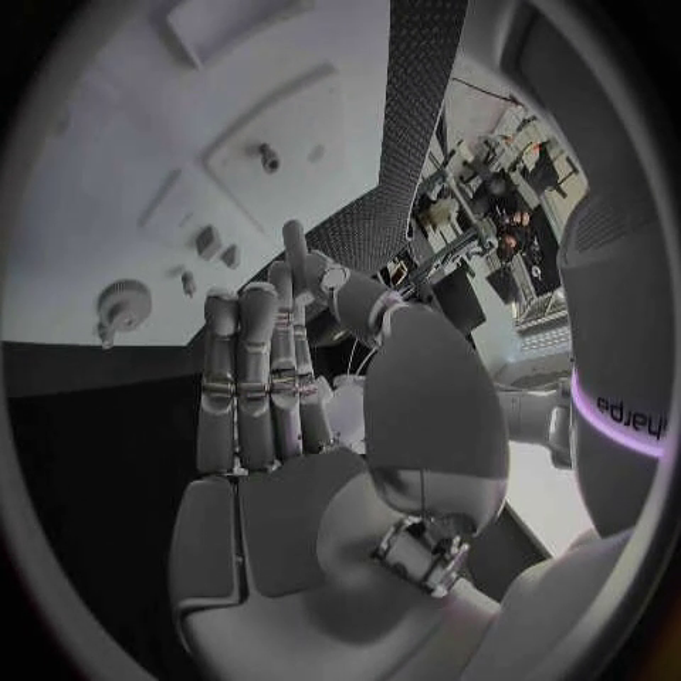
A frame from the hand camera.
the camera and the point at (173,368) less than 20 centimeters apart? No.
In this photo, does the point at (434,213) lie less than 200 centimeters from the point the shot was taken from? Yes.
Taking 7 centimeters as the threshold, is the point at (287,131) beyond it from the camera? Yes.
Depth to the point at (490,332), please. Tell me briefly. Approximately 241.5 centimeters.
Does the gap between the lens and the point at (474,176) exceed 70 centimeters? Yes.
How far away from the viewer does the point at (501,325) sit? Tell me briefly. The point at (501,325) sits about 234.6 centimeters away.
From where this photo was taken, how far away is the point at (335,158)? Tell me briefly. About 16.2 centimeters.
